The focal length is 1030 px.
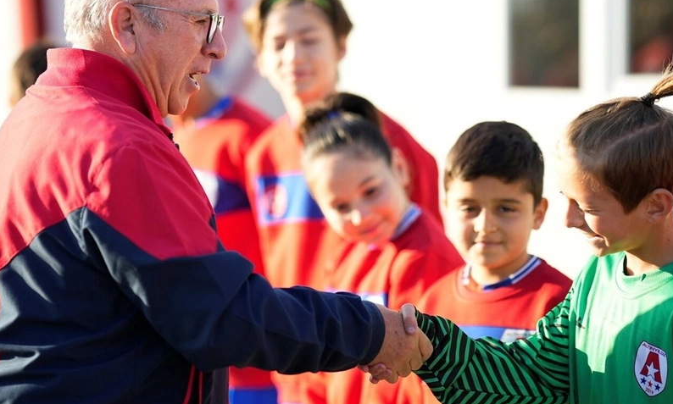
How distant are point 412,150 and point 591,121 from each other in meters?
1.64

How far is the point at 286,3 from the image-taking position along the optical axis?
4.12m

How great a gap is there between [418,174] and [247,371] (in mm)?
1046

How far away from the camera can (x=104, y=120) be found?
2.12 metres

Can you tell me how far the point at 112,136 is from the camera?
2.08m

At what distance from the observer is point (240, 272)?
2.10 meters

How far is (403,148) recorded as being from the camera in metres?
3.92

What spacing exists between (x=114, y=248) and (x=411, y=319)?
74 cm

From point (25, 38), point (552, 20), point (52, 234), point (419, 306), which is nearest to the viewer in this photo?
point (52, 234)

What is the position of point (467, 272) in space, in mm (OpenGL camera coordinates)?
(367, -197, -2917)

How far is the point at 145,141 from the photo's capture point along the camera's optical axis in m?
2.10

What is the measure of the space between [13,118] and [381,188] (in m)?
1.30

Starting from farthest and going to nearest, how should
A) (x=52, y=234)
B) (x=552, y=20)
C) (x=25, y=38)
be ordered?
1. (x=25, y=38)
2. (x=552, y=20)
3. (x=52, y=234)

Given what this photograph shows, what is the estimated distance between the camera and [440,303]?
9.63ft

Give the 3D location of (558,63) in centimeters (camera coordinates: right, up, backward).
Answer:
(140, 88, -655)

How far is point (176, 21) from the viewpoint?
92.7 inches

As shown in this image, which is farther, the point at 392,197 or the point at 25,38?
the point at 25,38

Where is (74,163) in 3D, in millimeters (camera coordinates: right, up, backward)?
(-530, 79, -2073)

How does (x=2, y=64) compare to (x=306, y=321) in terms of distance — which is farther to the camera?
(x=2, y=64)

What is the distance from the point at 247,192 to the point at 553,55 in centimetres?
304

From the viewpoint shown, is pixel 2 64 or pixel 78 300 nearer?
pixel 78 300

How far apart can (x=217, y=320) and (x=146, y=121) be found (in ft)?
1.61

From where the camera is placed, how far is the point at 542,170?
2882 millimetres
